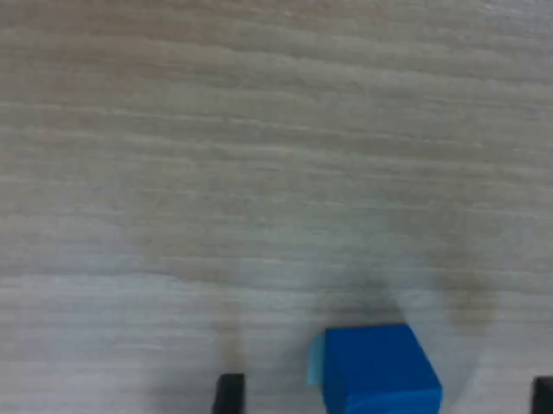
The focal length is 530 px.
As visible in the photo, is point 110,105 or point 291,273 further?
point 291,273

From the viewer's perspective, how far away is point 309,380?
0.16 m

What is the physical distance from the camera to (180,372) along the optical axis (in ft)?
0.51

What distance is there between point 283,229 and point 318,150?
0.91 inches

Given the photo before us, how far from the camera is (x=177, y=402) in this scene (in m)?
0.16

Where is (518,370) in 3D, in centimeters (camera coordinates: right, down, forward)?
(7.7, 5.2, 17.0)

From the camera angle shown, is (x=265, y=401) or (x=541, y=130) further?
(x=265, y=401)

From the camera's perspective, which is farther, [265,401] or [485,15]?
[265,401]

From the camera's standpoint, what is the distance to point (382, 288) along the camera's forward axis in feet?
0.49

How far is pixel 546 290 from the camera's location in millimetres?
157

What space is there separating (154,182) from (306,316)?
2.29 inches

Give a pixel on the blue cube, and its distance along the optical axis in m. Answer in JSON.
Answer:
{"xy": [376, 367], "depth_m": 0.140}

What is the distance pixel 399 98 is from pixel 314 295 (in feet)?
0.19

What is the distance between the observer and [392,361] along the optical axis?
0.14 m

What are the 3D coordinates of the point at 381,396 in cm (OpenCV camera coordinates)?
(2.6, 4.7, 13.2)

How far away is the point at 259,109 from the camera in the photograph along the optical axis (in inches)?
4.84

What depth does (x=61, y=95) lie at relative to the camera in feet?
0.38
